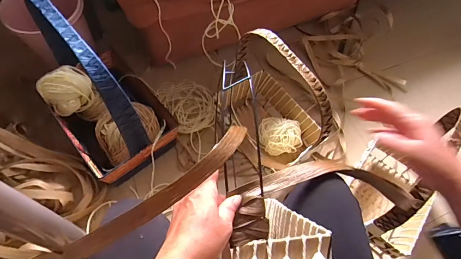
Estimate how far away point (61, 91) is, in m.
0.91
